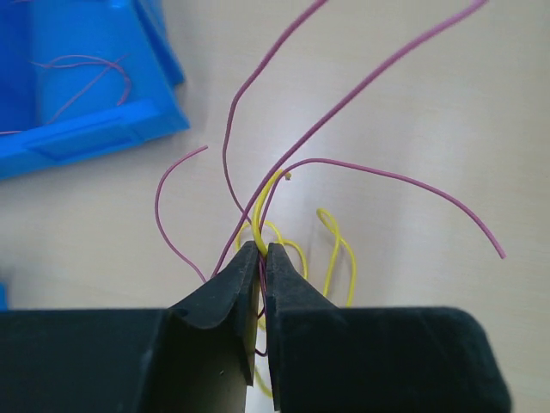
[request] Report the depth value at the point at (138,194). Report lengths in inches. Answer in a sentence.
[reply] From the lens, the point at (138,194) is about 11.0 inches away.
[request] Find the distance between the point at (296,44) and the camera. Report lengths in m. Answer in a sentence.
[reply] Seen from the camera, the point at (296,44) lies at a depth of 0.300 metres.
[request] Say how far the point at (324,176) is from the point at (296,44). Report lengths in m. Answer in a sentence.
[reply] Measured in 3D, the distance from the point at (324,176) to the point at (296,44) is 0.127 metres.
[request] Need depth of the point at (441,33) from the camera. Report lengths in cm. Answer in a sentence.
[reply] Relative to the camera, the point at (441,33) sits at a depth of 29.2 centimetres.
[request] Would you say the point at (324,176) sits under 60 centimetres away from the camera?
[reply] Yes
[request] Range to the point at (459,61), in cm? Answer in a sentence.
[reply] The point at (459,61) sits 28.5 centimetres from the camera.
